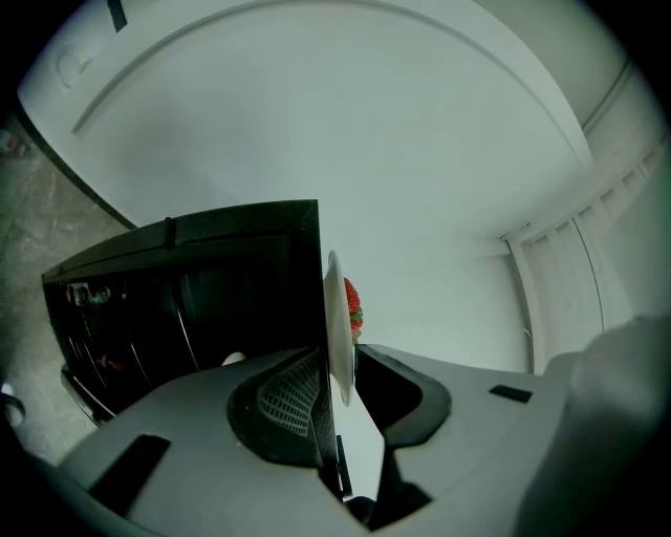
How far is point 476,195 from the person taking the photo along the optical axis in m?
0.579

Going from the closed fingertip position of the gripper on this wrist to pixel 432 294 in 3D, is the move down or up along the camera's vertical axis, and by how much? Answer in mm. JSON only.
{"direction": "down", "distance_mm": 113}

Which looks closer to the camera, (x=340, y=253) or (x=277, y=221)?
(x=277, y=221)

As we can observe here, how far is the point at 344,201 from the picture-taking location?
61.2 centimetres

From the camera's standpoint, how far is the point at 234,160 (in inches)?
14.48

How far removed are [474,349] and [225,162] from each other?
158.3 cm

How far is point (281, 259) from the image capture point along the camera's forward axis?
0.320 feet

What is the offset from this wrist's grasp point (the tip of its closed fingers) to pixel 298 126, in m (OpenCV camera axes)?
(-0.109, -0.420, 0.213)

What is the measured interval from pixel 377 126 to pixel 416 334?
0.975 metres

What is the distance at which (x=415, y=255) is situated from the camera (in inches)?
36.54

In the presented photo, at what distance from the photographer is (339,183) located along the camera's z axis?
1.711 ft

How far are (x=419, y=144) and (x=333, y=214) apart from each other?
42.8 centimetres

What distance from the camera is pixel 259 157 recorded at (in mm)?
384

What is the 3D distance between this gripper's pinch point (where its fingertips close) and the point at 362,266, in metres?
0.800

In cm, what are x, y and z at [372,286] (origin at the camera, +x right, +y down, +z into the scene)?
(20.1, 11.0, 87.9)

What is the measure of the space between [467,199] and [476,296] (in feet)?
2.322

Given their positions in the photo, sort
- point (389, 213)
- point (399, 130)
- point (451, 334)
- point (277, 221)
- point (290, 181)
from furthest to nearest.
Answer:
point (451, 334) → point (389, 213) → point (290, 181) → point (399, 130) → point (277, 221)

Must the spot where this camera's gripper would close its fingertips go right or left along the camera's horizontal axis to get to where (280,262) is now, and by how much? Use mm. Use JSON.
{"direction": "left", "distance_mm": 44}

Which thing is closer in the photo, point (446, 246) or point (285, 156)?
point (285, 156)

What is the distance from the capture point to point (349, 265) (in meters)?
0.892

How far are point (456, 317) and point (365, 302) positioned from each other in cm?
62.8

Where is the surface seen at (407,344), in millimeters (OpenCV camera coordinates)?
(398, 439, 803)

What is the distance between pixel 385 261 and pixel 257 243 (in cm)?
87.9

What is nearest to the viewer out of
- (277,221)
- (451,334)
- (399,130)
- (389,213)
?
(277,221)

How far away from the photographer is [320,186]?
1.730ft

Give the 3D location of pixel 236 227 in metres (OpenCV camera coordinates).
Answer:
(-0.066, -0.026, 0.091)

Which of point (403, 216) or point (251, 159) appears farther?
point (403, 216)
